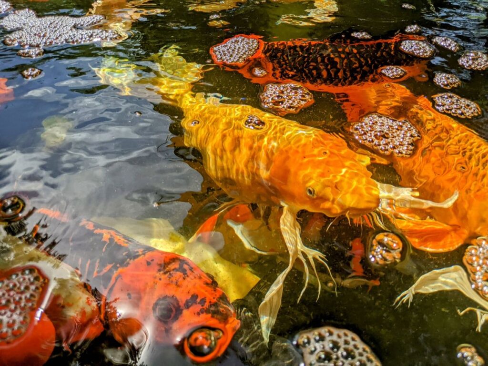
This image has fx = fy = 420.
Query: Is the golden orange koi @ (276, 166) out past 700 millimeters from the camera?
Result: nope
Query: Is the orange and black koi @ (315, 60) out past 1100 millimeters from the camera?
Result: nope
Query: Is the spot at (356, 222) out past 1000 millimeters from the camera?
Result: nope
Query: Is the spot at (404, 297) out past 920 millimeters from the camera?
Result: nope
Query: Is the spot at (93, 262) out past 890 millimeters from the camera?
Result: nope
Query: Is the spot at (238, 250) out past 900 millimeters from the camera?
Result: nope
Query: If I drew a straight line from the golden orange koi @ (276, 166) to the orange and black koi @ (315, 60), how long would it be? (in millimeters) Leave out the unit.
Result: 290
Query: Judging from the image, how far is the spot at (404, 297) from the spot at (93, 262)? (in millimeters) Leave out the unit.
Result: 319
